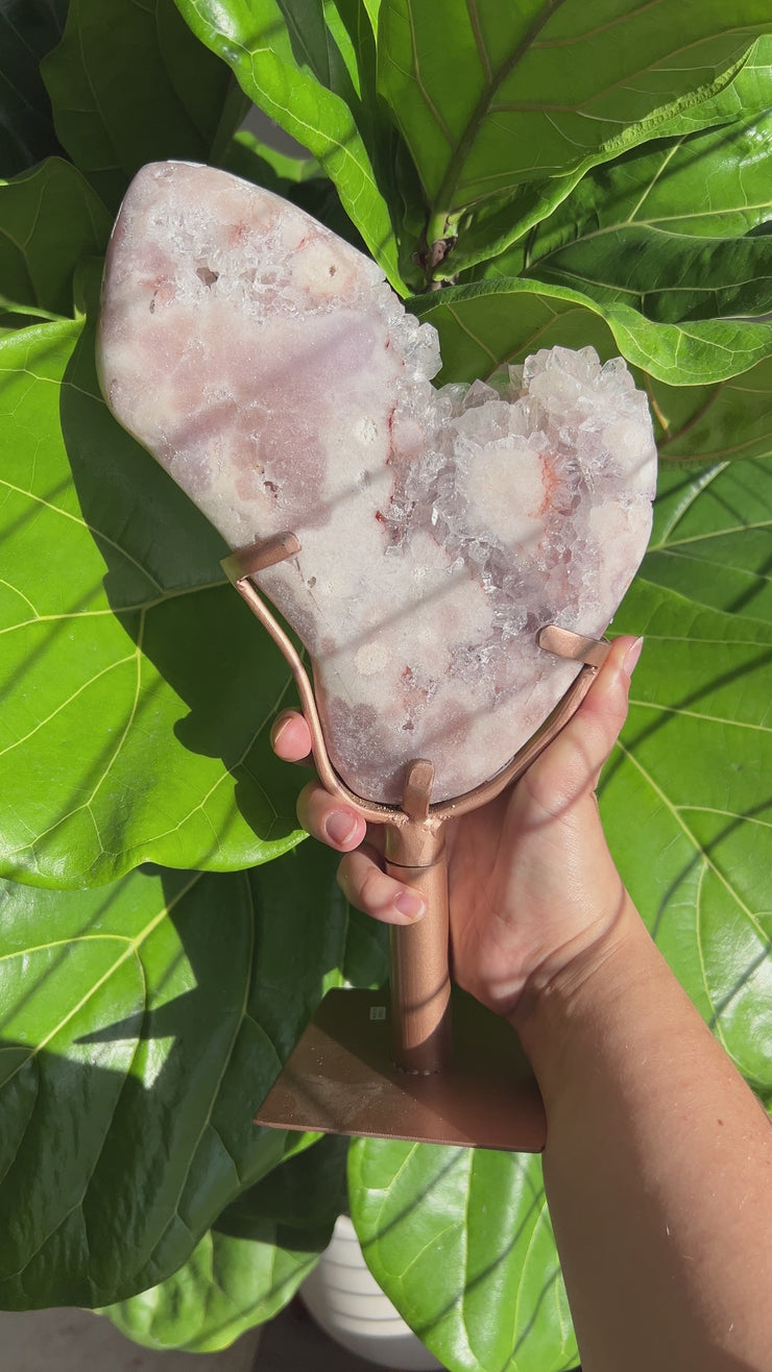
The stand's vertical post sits 19 inches from the camera.
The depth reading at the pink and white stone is 17 inches.
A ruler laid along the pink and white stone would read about 8 inches.
